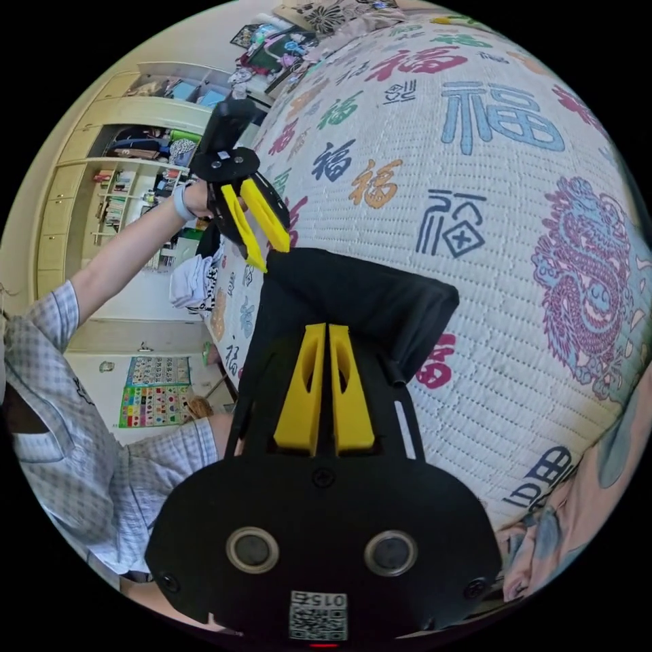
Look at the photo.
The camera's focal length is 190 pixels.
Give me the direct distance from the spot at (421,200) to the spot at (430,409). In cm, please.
~16.5 centimeters
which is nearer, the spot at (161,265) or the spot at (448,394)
the spot at (448,394)
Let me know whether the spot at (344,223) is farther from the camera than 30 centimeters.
no
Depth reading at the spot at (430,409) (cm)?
~12.4 centimeters
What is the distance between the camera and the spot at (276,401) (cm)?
~7.2 centimeters
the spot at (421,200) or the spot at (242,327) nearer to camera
the spot at (421,200)
